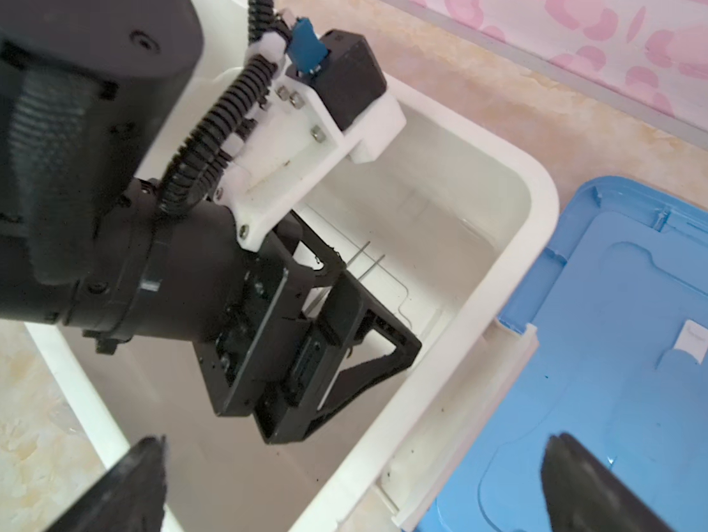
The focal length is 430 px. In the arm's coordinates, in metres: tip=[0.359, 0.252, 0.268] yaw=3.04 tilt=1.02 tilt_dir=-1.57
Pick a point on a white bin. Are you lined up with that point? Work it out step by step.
White bin: at (442, 217)
Where the gripper would land if it went straight down: (383, 472)
Gap right in the picture ≈ 0.042 m
Gap up in the picture ≈ 0.148 m
Picture right, in the arm's axes = (cos(yaw), sin(yaw)) = (cos(3.04), sin(3.04)) = (-0.995, 0.101)
Picture up, in the arm's axes = (-sin(yaw), cos(yaw)) = (-0.101, -0.995)
Move = gap right × picture right + gap up × picture up = 0.042 × (-0.995, 0.101) + 0.148 × (-0.101, -0.995) = (-0.057, -0.143) m
Target = tip + move = (0.359, 0.252) + (-0.057, -0.143) = (0.302, 0.109) m
Distance to move = √((-0.057)² + (-0.143)²) = 0.154 m
Lined up (within 0.02 m)? 0.154 ≥ 0.02, so no
